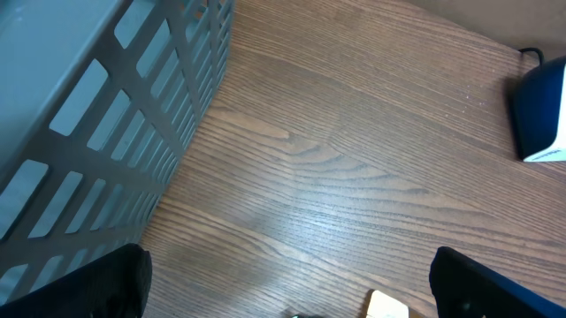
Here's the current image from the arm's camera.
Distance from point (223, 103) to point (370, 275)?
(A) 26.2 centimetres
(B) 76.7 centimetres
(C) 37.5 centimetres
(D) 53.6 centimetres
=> A
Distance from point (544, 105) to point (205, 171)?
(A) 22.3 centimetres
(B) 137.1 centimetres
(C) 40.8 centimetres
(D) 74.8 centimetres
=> C
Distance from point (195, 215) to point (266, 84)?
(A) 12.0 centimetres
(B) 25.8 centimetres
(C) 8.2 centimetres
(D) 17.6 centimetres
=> D
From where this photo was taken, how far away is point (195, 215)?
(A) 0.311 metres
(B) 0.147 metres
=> A
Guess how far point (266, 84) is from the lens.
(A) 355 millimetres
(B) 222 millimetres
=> A
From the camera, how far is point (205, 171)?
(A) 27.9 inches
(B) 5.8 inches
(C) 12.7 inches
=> C
